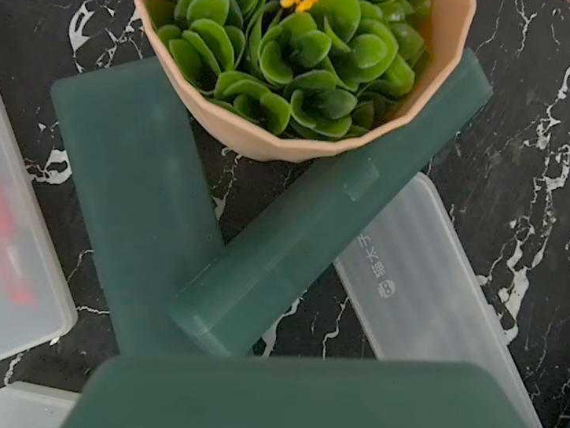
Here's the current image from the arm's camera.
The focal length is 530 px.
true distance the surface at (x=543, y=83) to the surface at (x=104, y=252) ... 12 in
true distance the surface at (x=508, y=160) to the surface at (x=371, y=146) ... 6 in
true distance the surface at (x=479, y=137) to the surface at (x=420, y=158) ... 4 in
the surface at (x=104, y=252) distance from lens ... 11 in
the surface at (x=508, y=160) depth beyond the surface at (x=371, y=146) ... 4 in
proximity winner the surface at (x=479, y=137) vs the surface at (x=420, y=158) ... the surface at (x=420, y=158)
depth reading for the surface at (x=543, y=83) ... 14 in
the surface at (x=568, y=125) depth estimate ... 14 in
